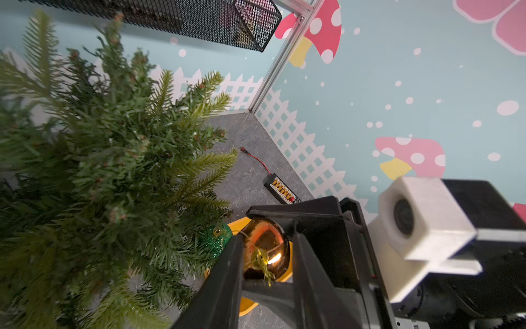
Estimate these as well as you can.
the glittery green ornament at (218, 234) L/R: Left.
